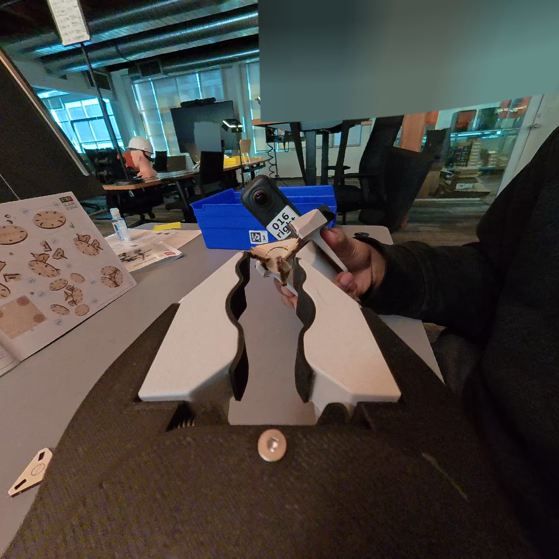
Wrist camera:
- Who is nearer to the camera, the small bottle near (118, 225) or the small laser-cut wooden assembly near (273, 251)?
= small laser-cut wooden assembly
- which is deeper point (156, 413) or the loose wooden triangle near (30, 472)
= loose wooden triangle near (30, 472)
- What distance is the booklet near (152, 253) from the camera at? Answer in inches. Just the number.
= 20.7
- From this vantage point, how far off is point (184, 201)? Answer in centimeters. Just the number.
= 236.7
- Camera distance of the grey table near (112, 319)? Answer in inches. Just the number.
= 13.3
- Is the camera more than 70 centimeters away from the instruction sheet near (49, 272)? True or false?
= False
